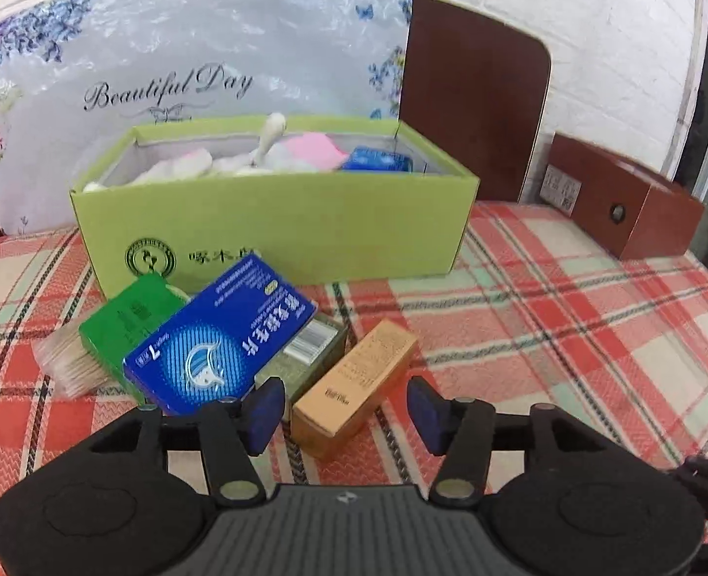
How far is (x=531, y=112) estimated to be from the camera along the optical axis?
1.307ft

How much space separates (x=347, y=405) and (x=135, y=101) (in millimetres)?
328

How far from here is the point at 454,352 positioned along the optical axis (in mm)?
236

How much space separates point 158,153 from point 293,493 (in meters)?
0.349

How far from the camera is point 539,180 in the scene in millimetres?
492

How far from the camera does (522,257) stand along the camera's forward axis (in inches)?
13.48

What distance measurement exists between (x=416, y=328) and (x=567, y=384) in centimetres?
12.0

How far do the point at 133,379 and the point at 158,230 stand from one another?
0.098 metres

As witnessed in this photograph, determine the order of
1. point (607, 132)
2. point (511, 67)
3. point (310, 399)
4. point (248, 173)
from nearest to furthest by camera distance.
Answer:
point (310, 399) → point (248, 173) → point (511, 67) → point (607, 132)

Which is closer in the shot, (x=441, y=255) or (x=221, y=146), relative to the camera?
(x=441, y=255)

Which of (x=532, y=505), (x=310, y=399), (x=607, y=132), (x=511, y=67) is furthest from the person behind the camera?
(x=607, y=132)

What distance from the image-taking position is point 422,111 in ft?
1.205

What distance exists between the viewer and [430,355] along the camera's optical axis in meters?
0.230

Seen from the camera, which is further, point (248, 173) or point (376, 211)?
point (376, 211)

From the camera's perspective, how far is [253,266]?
217mm

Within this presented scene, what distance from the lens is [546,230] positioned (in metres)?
0.399

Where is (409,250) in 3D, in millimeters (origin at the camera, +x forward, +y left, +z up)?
(271, -41, 28)

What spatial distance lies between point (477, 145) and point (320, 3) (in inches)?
9.87

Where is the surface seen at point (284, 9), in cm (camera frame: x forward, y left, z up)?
(26.3, 6.3, 26.0)

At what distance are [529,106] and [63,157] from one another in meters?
0.548

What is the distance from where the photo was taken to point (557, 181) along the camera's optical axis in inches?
17.86

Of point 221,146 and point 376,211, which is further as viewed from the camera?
point 221,146

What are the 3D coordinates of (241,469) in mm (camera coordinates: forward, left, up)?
(66, 23, -37)
